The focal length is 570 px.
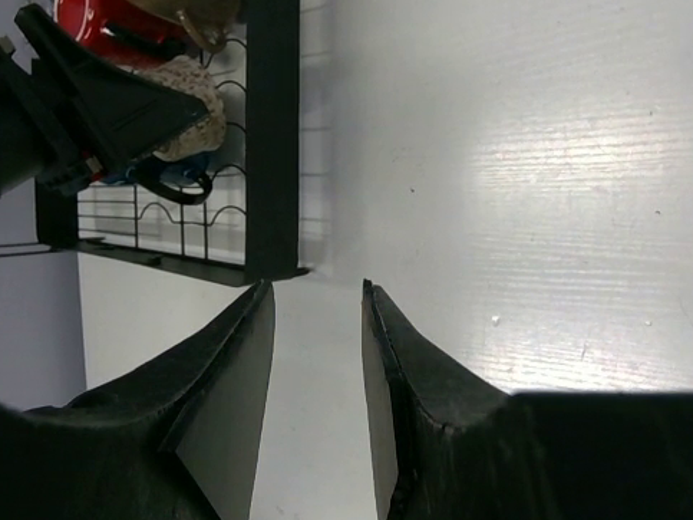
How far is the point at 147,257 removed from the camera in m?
0.521

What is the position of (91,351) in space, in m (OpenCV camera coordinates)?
(-0.343, 0.122, 0.754)

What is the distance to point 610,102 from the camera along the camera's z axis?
0.296m

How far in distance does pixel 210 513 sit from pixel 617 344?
278 millimetres

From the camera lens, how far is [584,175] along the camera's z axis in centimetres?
30.9

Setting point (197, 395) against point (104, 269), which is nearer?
point (197, 395)

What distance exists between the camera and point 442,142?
1.199ft

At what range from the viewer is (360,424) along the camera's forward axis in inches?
17.30

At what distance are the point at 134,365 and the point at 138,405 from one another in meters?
0.654

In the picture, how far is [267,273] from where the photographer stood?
1.343 feet

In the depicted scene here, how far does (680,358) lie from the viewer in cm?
28.9

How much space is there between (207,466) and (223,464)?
0.039 ft

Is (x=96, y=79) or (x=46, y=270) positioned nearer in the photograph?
(x=96, y=79)

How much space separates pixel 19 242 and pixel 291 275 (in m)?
0.491

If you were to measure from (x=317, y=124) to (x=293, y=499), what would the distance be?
12.70 inches

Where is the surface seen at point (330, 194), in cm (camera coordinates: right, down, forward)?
(-1.2, -5.1, 43.5)

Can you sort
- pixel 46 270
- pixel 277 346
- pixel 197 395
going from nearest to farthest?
pixel 197 395, pixel 277 346, pixel 46 270

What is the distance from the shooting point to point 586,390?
32.2 cm

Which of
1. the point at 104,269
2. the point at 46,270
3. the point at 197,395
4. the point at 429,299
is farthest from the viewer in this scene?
the point at 46,270

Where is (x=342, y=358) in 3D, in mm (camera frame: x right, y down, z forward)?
(-4, 76, 446)

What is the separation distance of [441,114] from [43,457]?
0.349 m

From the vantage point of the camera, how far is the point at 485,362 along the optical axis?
14.27 inches

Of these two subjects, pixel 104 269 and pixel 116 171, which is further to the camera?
pixel 104 269
